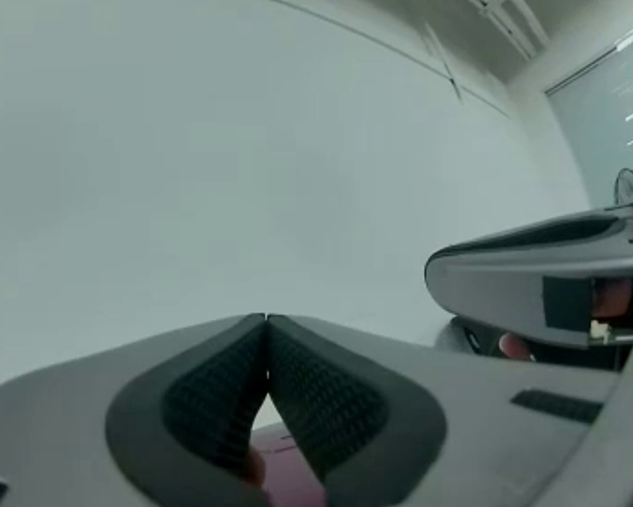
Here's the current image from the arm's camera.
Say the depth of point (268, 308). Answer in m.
~0.578 metres.
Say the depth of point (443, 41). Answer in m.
~1.591 metres.
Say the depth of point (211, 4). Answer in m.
~0.595 metres.
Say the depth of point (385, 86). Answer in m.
~0.983 metres.
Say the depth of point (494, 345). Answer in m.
~0.765 metres.
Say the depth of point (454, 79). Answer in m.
~1.433 metres.
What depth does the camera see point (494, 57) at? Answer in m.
~2.175 metres.
